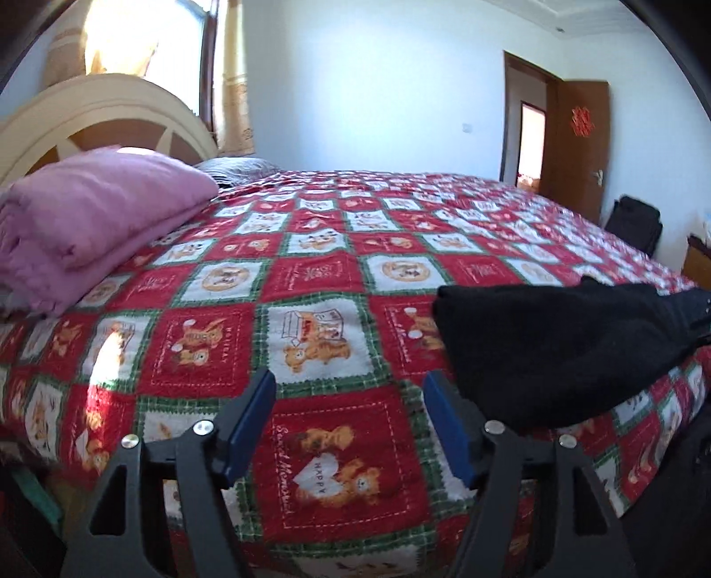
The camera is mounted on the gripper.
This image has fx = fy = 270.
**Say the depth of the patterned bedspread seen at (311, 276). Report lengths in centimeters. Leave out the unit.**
27.2

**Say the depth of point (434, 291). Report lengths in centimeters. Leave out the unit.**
25.1

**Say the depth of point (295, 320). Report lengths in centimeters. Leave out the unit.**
21.4

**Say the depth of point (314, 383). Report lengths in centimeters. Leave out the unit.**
17.2

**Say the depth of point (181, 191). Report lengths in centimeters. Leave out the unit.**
44.5

